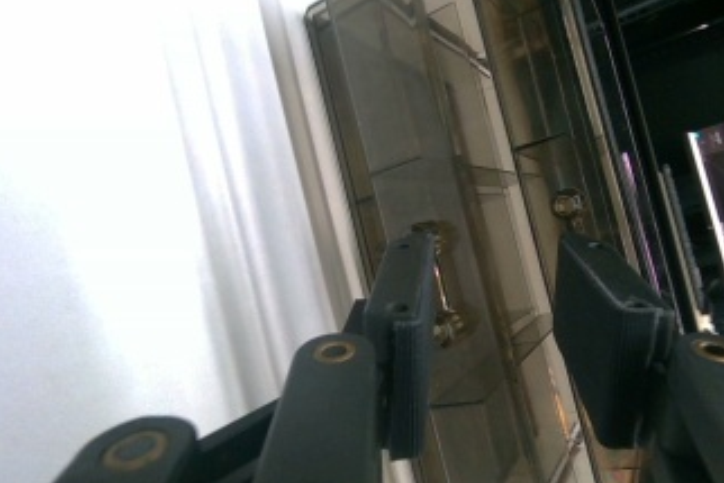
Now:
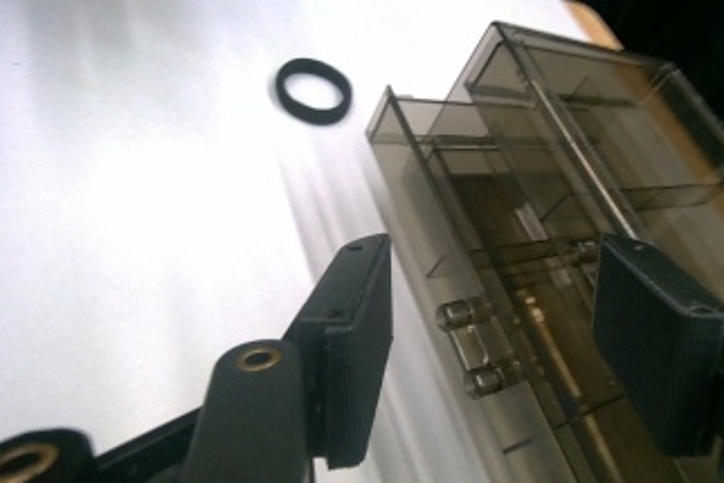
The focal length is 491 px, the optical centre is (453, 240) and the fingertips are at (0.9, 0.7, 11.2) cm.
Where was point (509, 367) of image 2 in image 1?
[467, 313]
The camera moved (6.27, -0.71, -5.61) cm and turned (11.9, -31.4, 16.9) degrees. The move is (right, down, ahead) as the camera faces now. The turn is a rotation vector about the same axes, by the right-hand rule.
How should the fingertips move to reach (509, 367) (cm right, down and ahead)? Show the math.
Same point in image 1: (467, 313)
Lens distortion: small
Corrected for the turn = (467, 313) rotated by (-11.9, 31.4, -16.9) degrees = (827, 394)
Parallax in x = 827 - 509 = 318 px
Pixels from centre = 827 - 453 = 374 px
Depth = (focal length * move right - pixels from centre * move ahead) / parallax = (491 * 6.27 - 374 * (-5.61)) / 318 = (3078.57 - (-2098.14)) / 318 = 5176.71 / 318 = 16.3 cm
Right of the camera = (x - centre x) * depth / focal length = (509 - 453) * 16.3 / 491 = 1.9 cm
Down from the camera = (y - centre y) * depth / focal length = (367 - 240) * 16.3 / 491 = 4.2 cm
From the fingertips = (right, down, depth) - fingertips = (1.9, 4.2, 16.3) - (0.9, 0.7, 11.2) = (1.0, 3.5, 5.1) cm
Between the fingers? no
